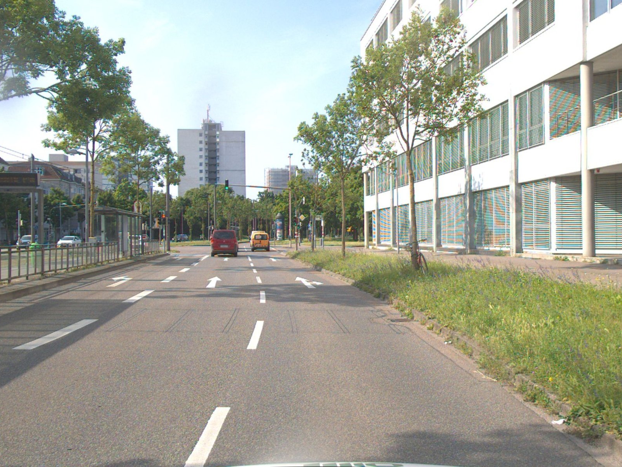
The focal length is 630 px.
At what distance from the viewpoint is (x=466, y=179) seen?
105 feet

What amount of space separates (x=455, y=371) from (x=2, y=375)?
5.08m

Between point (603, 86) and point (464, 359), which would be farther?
point (603, 86)

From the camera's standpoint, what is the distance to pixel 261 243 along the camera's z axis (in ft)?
193

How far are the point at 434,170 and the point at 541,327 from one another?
98.8 ft

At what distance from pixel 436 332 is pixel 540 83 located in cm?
1718

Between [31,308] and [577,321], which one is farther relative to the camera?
[31,308]

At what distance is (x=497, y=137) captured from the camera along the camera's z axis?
95.8ft

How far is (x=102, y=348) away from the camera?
8.52 meters

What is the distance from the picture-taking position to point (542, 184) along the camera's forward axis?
26.7 meters

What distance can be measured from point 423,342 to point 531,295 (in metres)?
3.06

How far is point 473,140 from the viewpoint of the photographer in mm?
31597

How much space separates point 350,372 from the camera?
7152 mm

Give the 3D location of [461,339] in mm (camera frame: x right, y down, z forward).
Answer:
(2178, 1469, 9076)

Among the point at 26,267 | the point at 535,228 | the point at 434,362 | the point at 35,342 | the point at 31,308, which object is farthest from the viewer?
the point at 535,228

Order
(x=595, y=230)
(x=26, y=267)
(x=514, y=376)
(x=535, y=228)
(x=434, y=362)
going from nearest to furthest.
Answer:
(x=514, y=376)
(x=434, y=362)
(x=26, y=267)
(x=595, y=230)
(x=535, y=228)

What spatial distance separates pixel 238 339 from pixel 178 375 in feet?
7.85

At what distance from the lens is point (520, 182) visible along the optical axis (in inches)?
1036

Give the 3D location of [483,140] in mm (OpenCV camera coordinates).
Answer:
(8307, -4285, 30161)

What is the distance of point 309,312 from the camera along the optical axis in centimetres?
1289

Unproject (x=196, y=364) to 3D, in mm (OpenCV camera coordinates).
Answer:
(-1379, 1499, 7553)

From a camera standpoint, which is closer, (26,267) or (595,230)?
(26,267)

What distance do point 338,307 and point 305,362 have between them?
20.2 feet
